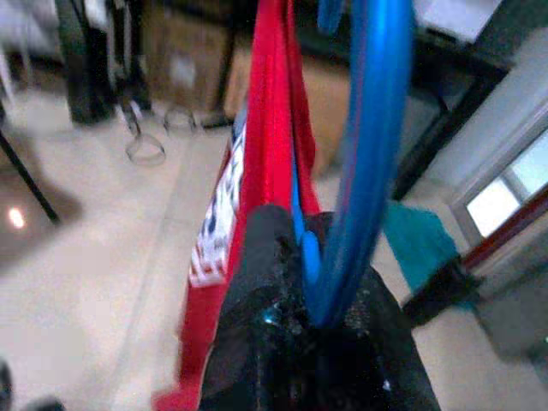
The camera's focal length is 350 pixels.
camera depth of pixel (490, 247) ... 23.3 cm.
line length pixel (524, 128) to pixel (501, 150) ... 10.7 cm.
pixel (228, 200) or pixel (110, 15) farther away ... Pixel (110, 15).
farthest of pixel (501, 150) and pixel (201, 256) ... Pixel (501, 150).
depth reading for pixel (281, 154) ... 12.8 cm.
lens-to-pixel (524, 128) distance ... 123.6 cm.
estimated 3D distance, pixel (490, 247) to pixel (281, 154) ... 18.7 cm.
